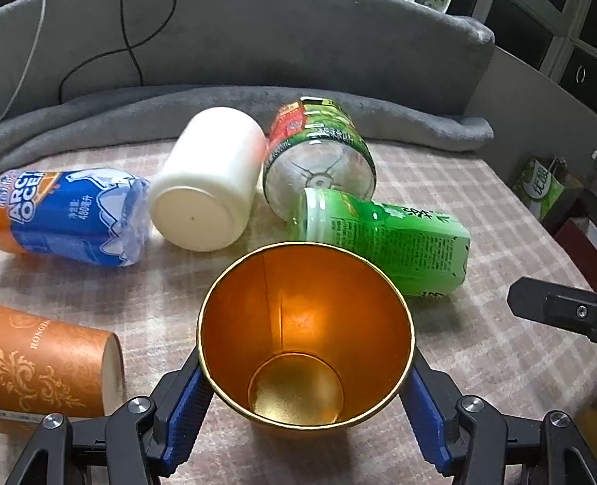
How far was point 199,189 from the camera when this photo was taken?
18.1 centimetres

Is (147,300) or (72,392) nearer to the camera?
(72,392)

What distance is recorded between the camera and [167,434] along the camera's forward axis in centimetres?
6.6

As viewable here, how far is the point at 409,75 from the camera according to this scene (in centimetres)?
39.3

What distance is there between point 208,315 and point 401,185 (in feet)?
0.954

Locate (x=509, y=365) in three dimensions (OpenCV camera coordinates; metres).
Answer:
(0.166, 0.095, 0.196)

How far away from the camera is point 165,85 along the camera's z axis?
1.026 ft

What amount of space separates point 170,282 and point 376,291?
0.474 feet

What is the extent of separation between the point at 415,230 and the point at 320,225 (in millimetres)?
64

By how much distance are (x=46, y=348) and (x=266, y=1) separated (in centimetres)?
36.8

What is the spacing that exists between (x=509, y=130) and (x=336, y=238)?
0.583m

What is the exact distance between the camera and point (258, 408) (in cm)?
14.1

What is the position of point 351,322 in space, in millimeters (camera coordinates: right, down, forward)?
(23, 35, 136)

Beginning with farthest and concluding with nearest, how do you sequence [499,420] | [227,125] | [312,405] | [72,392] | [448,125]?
[448,125] > [227,125] > [312,405] > [72,392] > [499,420]

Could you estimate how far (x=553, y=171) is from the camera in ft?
2.023

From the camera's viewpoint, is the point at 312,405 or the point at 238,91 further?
the point at 238,91

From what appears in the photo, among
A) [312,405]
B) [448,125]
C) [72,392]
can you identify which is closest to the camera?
[72,392]

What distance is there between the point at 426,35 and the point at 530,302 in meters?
0.399

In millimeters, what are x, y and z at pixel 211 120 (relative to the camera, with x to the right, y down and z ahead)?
(-66, -94, 224)

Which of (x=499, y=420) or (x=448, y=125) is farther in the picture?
(x=448, y=125)

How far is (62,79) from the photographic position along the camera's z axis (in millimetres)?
257

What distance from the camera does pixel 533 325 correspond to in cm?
22.8

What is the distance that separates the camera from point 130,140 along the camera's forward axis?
305 millimetres
